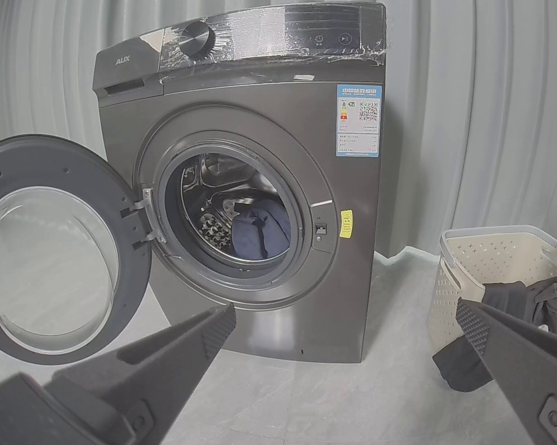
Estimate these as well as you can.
Query: What's the range from the camera to the point at (378, 105)? Measure in cm. Return JSON.
Result: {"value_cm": 30}
Query: Find the distance between the point at (409, 59) and the camera. Measure in cm. Return JSON.
Result: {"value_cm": 61}
Query: Would the point at (345, 121) be farther from the viewpoint than the point at (362, 376)? Return JSON.
Result: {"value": false}
Query: Length of the straight line joining the point at (309, 154) and the point at (345, 121)? Measure in cm. Return JSON.
Result: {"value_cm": 8}
Query: Quick one: the point at (309, 154) or the point at (472, 150), which is farther out from the camera? Return JSON.
Result: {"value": "point at (472, 150)"}
Query: How far away does the point at (473, 290) sit from the point where this was shot? Measure in cm. Return JSON.
Result: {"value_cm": 39}
Query: What is the Euclidean distance between the point at (473, 290) and the point at (378, 105)? Measure in cm. Return JSON.
Result: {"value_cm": 43}
